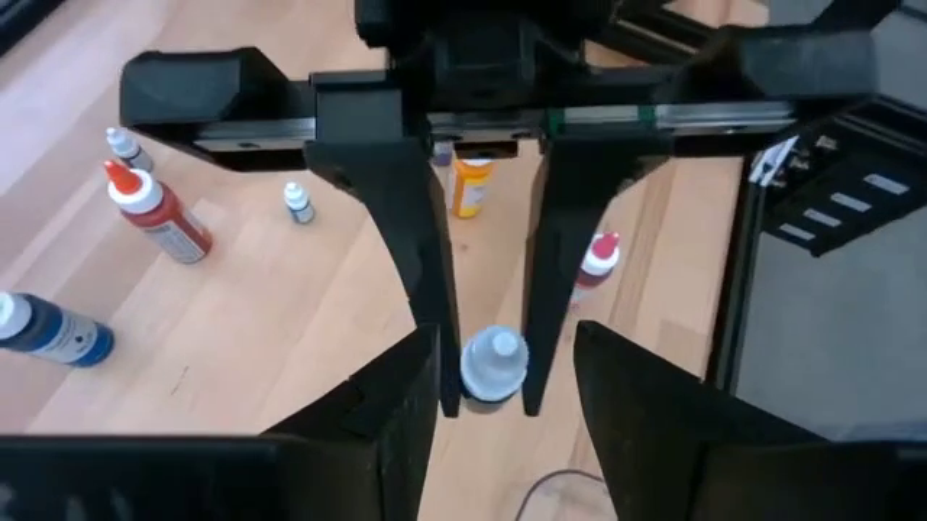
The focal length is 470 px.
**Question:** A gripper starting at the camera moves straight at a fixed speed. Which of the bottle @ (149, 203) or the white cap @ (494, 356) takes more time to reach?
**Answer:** the bottle

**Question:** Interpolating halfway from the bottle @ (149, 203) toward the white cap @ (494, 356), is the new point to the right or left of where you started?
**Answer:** right

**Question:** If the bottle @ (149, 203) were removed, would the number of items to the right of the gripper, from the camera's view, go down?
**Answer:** no

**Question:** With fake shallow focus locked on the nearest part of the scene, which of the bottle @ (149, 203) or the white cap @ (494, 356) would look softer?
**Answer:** the bottle

